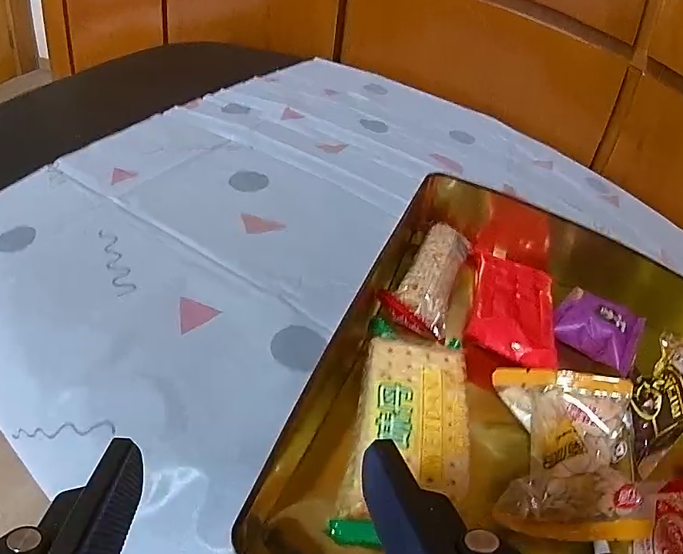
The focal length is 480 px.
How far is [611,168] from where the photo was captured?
20.18 inches

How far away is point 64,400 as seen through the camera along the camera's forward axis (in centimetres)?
20.1

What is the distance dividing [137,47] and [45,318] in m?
0.823

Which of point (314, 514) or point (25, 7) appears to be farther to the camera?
point (25, 7)

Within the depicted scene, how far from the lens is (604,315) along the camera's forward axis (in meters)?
0.262

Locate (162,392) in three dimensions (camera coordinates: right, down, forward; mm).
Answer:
(-85, 55, 212)

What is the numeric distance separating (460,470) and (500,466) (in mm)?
43

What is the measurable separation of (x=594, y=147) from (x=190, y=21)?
2.229 ft

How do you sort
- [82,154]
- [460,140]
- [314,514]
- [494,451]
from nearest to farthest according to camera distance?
[314,514] → [494,451] → [82,154] → [460,140]

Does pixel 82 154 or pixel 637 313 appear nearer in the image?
pixel 637 313

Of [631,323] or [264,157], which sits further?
[264,157]

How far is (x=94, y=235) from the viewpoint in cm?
28.7

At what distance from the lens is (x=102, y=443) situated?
18.9 cm

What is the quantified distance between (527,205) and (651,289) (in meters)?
0.116

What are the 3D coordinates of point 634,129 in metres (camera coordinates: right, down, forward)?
(0.358, -0.180, 0.471)

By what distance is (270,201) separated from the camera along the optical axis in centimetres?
34.4

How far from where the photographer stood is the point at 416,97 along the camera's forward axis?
22.00 inches

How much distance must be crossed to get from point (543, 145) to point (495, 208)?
0.269 m

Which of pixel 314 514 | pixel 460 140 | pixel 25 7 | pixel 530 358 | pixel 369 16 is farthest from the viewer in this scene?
pixel 25 7

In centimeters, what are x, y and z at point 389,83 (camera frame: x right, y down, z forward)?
(7.0, -25.1, 58.2)

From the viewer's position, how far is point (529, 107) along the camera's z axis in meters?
0.539

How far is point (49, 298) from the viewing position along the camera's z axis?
0.793 ft

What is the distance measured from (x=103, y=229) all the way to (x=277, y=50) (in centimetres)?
51.5
